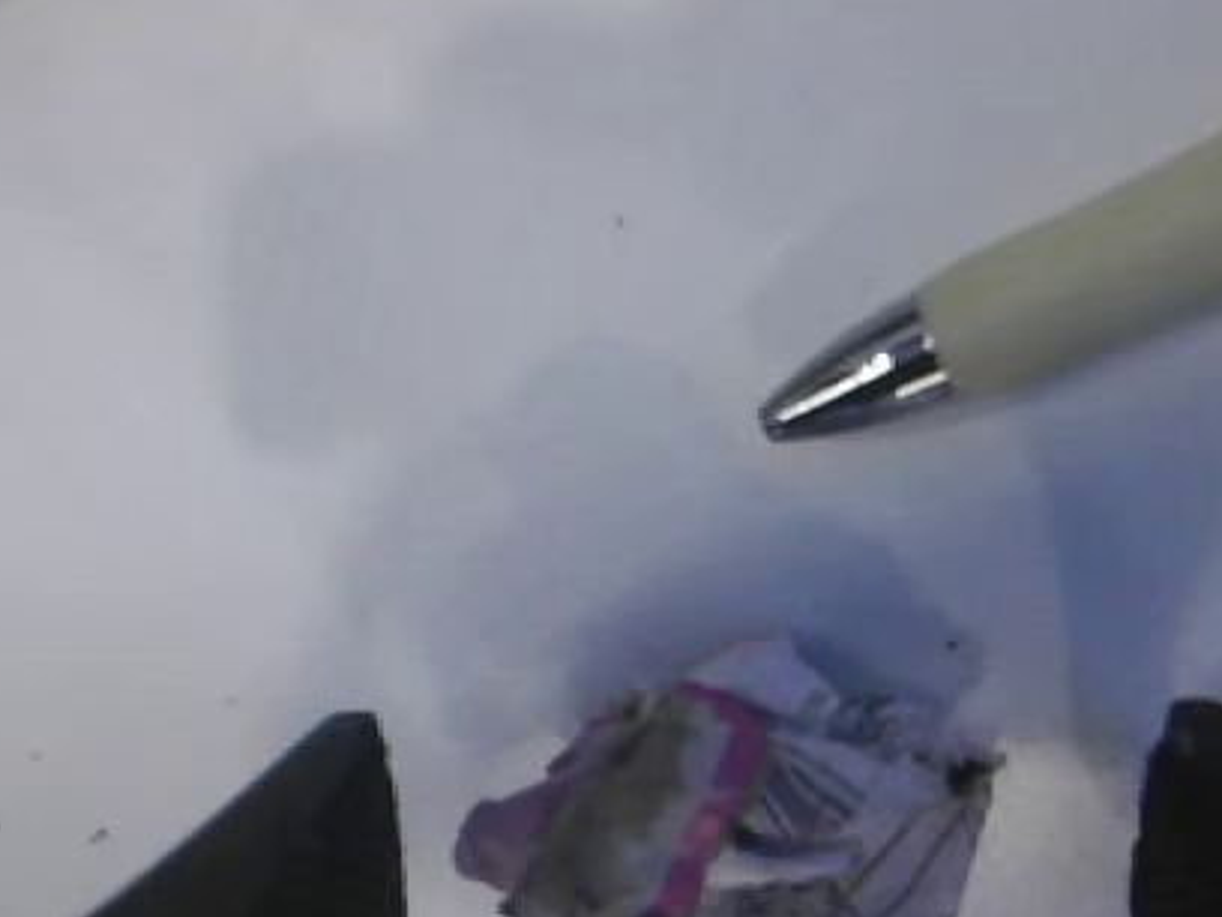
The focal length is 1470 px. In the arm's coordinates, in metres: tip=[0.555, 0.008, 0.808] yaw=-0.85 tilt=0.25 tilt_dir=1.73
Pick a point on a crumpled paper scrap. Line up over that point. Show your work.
Crumpled paper scrap: pixel (726, 861)
Spot straight below the gripper: (758, 749)
Offset right in the image ≈ 0.000 m
Offset up in the image ≈ -0.004 m
Image right, in the arm's axes = (cos(yaw), sin(yaw)) = (cos(-0.85), sin(-0.85)) = (0.660, -0.751)
Image up, in the arm's axes = (-sin(yaw), cos(yaw)) = (0.751, 0.660)
Move = offset right * image right + offset up * image up = 0.000 * (0.660, -0.751) + (-0.004) * (0.751, 0.660) = (-0.003, -0.003) m
Target = tip + move = (0.555, 0.008) + (-0.003, -0.003) = (0.552, 0.005) m
Length of the move = sqrt((-0.003)^2 + (-0.003)^2) = 0.004 m
Lined up before moving (within 0.02 m)? 0.004 < 0.02, so yes
